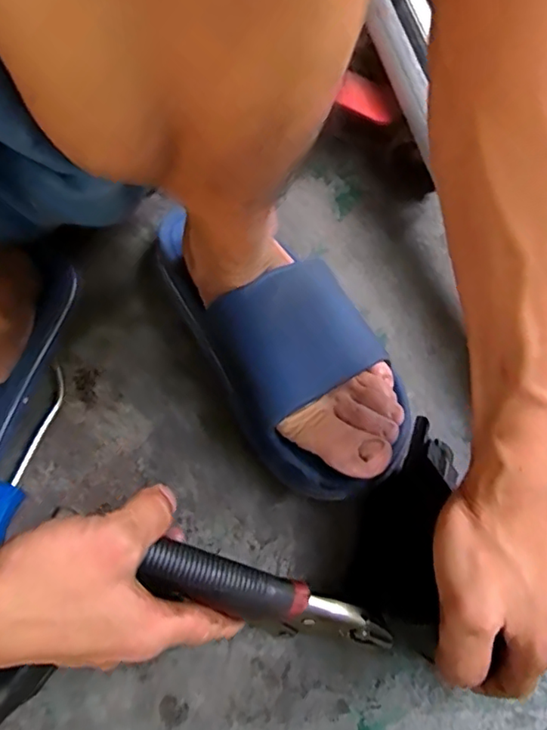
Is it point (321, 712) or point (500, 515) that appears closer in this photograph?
point (500, 515)

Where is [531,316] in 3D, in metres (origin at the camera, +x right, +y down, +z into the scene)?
(0.111, -0.021, 0.250)

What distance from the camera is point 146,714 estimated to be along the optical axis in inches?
14.00

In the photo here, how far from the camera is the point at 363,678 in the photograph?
0.36 m

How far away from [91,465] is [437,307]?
302 mm

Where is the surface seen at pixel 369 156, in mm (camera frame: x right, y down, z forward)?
(90, -196, 547)

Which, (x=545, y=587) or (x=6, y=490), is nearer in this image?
(x=545, y=587)

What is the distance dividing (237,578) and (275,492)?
0.11m

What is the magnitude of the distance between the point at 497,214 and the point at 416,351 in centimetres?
23.2

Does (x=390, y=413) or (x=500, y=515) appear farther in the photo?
(x=390, y=413)

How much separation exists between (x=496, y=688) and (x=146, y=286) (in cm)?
38.5

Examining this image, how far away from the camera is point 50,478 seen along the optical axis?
16.94 inches

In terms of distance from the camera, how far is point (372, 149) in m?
0.55

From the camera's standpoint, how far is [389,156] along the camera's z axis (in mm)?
544

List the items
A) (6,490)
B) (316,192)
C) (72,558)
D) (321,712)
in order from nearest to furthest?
(72,558), (321,712), (6,490), (316,192)

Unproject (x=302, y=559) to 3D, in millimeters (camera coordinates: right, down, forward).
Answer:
(20, 133, 399)

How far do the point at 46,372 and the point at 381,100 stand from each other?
361mm

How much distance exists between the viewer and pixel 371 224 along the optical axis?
1.713 ft

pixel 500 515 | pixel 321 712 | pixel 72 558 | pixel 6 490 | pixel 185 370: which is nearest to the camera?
pixel 72 558

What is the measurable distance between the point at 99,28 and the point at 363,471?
27.2 centimetres

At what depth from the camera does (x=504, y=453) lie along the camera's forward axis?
27.9cm

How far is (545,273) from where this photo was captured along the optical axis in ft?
0.79

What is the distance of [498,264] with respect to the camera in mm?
250
